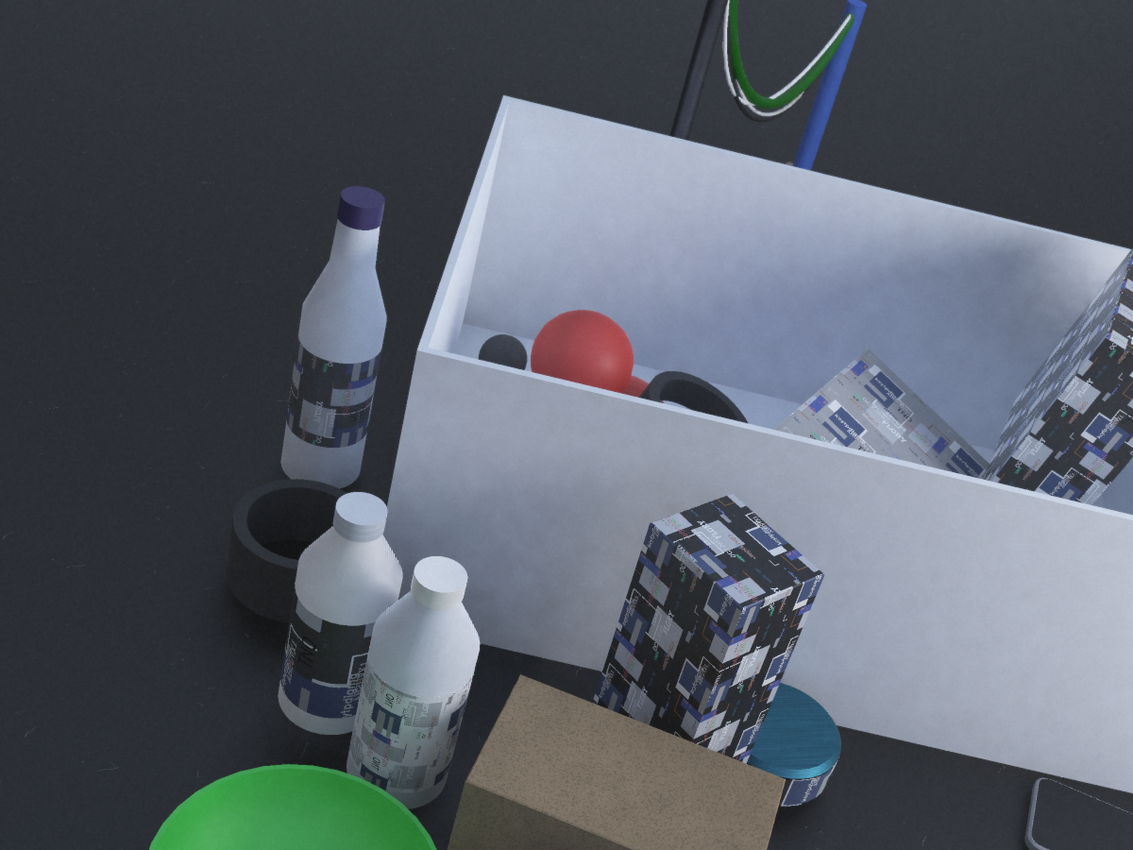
Q: Report the point-to-point distance between the box at x=708, y=626 and the ball at x=504, y=351.
A: 0.43 m.
Q: How far is the ball at x=504, y=351 beyond the bottle at x=337, y=616 as seen from the camera?
A: 0.33 m.
Q: Do you think the box at x=708, y=626 or point x=389, y=435 is closer to the camera?
A: The box at x=708, y=626.
Q: Is point x=238, y=822 less than 0.38 m from the camera?
A: No.
Q: Compare point x=451, y=208 with point x=611, y=269: which one is closer to the camera?
A: Point x=611, y=269.
Q: From the camera, how far is point x=900, y=90?
A: 2.10 m.
Q: Compute the depth of point x=332, y=163 in camera coordinates.
A: 1.57 m.
Q: I'd like the distance from the camera to point x=1011, y=687.
A: 1.02 m.
